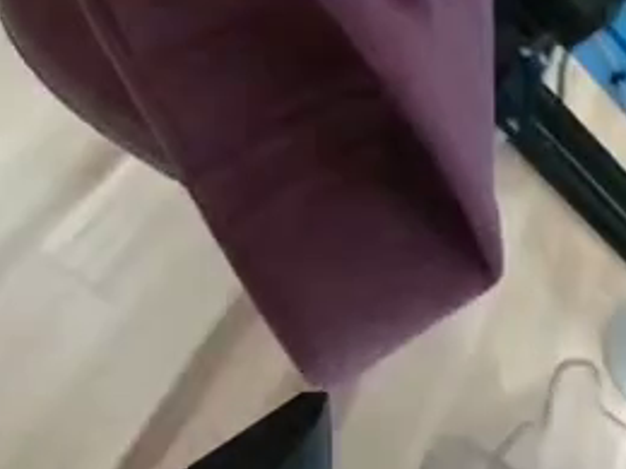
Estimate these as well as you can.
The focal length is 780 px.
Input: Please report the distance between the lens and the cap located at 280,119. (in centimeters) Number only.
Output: 10.7
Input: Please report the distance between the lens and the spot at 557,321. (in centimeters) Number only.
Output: 56.8
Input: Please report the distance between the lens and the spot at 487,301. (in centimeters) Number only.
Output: 53.3
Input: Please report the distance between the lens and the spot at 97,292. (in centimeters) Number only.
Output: 38.3
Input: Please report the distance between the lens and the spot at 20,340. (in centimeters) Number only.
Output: 35.3
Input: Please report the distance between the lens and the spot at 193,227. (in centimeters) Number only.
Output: 42.8
